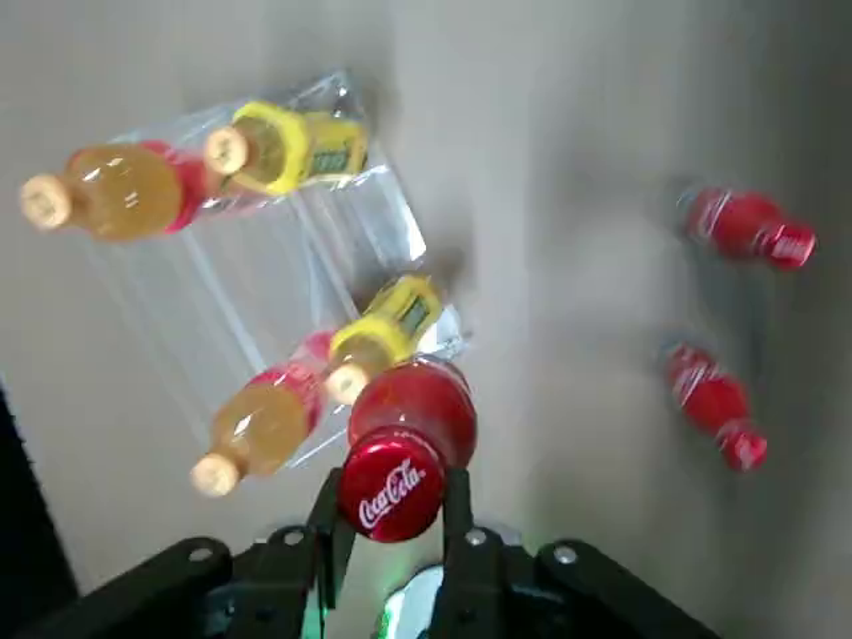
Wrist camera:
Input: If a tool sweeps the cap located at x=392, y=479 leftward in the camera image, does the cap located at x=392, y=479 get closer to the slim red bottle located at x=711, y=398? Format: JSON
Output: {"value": "no"}
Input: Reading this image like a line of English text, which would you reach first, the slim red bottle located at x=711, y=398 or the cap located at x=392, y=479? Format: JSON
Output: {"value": "the cap"}
